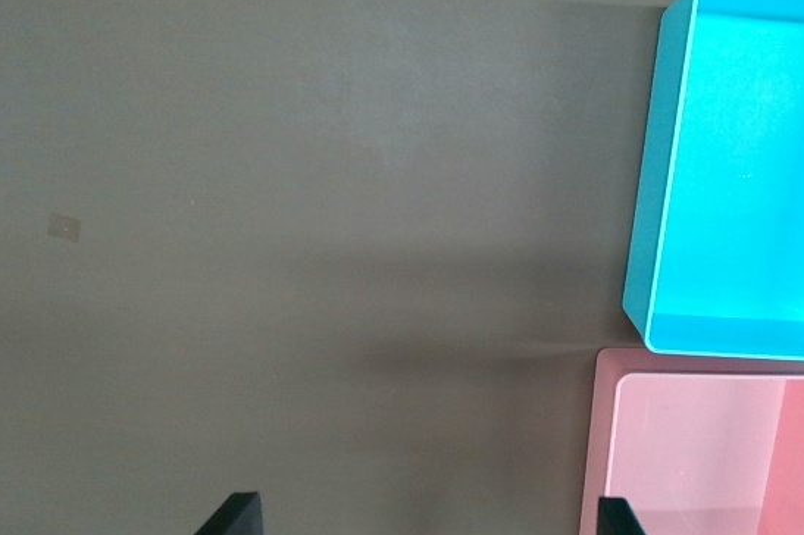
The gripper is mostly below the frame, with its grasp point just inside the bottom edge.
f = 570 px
For the blue bin at (651, 199), what's the left/right correction for the gripper? Give it in inches. Round it.
7 right

Teleop check — nudging the hand 8 in forward, would it still be short of the blue bin at (651, 199)?
Yes.

Vertically, in the gripper's view, how far is the blue bin at (651, 199) from the jaws' center line? Give it in inches. Round it.
4 up

